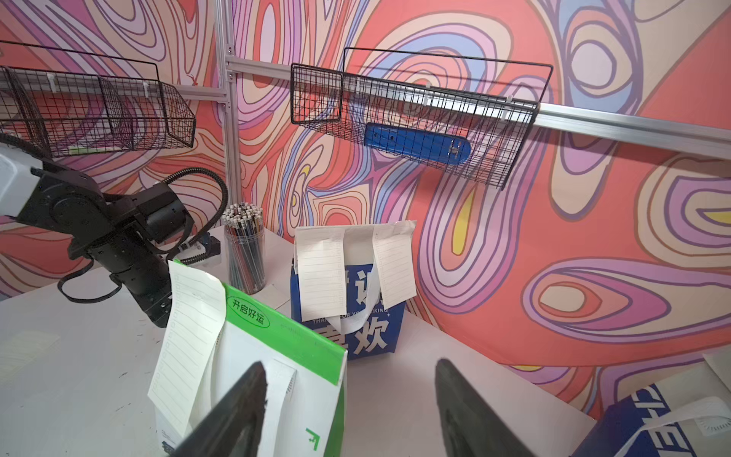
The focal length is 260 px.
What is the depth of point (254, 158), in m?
0.828
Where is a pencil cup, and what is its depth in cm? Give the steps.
Pixel: (247, 280)
Opposite edges: (229, 263), (262, 262)
Span in the image = √((262 − 229)² + (263 − 262)²) = 33 px
True span ≈ 7.0 cm
Depth = focal length × true span / span in the image = 260 × 7.0 / 33 = 55.2 cm
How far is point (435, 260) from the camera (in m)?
0.592
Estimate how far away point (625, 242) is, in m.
0.401
